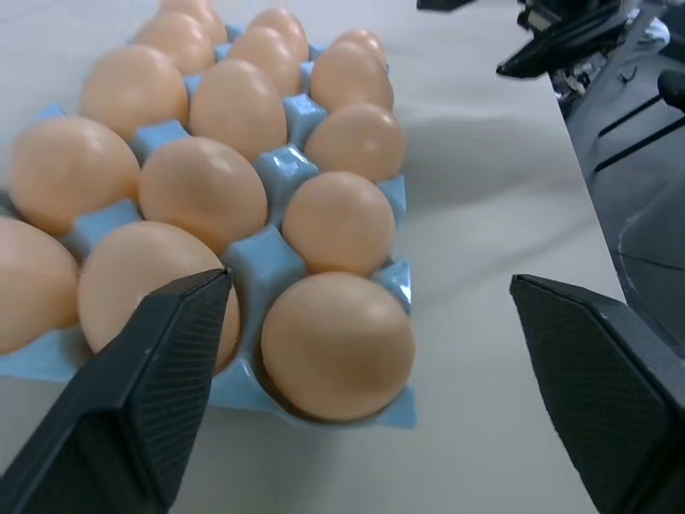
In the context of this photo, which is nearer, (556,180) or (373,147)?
(373,147)

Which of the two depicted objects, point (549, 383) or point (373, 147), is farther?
point (373, 147)

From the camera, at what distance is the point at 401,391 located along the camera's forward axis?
0.122 meters

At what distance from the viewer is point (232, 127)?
0.567 ft

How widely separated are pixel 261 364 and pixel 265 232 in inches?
1.85

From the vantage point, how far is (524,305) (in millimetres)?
97

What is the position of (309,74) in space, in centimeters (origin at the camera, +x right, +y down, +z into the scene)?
(-1.7, -9.7, 22.0)

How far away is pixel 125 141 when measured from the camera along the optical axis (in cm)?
17.0

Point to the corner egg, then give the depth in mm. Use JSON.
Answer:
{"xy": [336, 346], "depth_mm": 107}

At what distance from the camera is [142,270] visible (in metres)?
0.108

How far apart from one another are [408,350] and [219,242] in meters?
0.072

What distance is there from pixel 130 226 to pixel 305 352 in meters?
0.061

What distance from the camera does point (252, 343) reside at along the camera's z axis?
0.406 feet

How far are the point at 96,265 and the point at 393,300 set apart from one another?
0.270 ft

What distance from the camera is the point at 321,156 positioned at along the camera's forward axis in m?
0.178

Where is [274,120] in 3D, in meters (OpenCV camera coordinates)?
(-0.029, -0.059, 0.180)

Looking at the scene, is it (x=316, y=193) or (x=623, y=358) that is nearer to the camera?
(x=623, y=358)

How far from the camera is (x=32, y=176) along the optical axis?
13.4 cm
